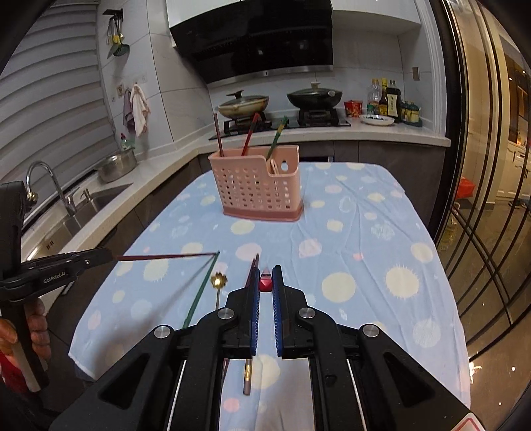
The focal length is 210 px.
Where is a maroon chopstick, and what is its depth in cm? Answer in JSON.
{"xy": [251, 129], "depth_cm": 40.8}
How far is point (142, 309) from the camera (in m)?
0.290
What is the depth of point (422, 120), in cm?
86.4
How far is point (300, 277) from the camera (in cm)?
31.2
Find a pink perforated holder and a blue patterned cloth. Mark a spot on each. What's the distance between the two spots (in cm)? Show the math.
Pink perforated holder: at (253, 193), depth ≈ 42.3 cm
Blue patterned cloth: at (360, 253), depth ≈ 32.7 cm
Difference across the image ≈ 22.1 cm
Depth difference = 42.3 − 32.7 = 9.6 cm
Straight-line distance = √(difference across the image² + depth difference²) = √(22.1² + 9.6²) = 24.1 cm
